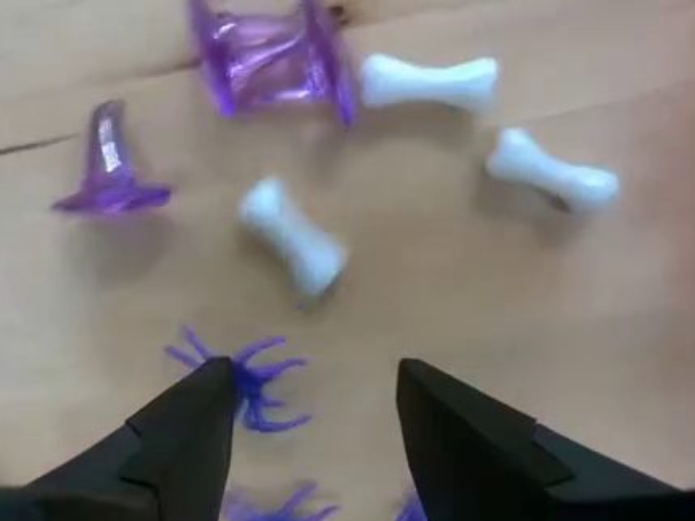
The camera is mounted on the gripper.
Q: In pixel coordinates with the origin at the top-left and y increasing downward, which has the larger y value: the small white bone seen at 457,86 or the purple spider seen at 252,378?
A: The purple spider
Q: If a reach ended at the purple spider instead of the small white bone seen at 457,86, which way must the arm go to fix it, left or right?
A: Right
Q: After a horizontal flip of the picture, would the small white bone seen at 457,86 sit further to the right or left than the tiny white plastic bone seen at 313,252?
A: Left
